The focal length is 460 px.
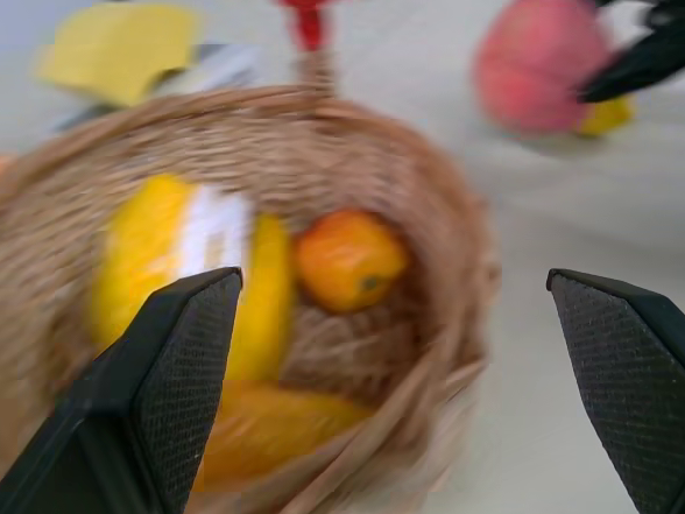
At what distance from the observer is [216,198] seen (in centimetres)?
23.6

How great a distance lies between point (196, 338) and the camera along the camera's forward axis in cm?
7.8

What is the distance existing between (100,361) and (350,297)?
0.518 ft

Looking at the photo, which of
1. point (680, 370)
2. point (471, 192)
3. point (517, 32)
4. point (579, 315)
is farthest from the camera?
point (517, 32)

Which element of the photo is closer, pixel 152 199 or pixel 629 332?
pixel 629 332

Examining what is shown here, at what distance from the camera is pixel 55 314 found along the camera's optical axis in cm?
21.9

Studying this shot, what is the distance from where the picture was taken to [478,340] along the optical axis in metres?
0.128

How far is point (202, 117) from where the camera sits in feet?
0.730

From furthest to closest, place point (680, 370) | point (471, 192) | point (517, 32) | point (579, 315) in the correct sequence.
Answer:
point (517, 32), point (471, 192), point (579, 315), point (680, 370)

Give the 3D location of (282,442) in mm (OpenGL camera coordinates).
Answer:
(-19, -60, -148)

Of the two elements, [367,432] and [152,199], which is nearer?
[367,432]

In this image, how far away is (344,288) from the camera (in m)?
0.216

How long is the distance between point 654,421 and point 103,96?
0.384 metres

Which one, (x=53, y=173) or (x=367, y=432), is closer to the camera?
(x=367, y=432)

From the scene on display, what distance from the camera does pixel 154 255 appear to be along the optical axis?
0.207m

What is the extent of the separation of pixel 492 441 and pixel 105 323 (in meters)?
0.174

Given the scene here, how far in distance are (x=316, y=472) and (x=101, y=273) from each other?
15.4 cm

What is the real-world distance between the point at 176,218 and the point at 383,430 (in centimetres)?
15.3

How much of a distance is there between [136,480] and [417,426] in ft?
0.230

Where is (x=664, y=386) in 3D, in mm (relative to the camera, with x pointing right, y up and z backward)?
(47, -19, -65)

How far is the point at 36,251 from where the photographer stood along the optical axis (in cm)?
20.4

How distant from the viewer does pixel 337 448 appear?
10.5cm

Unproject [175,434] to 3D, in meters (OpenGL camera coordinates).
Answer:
(-0.025, -0.027, -0.069)
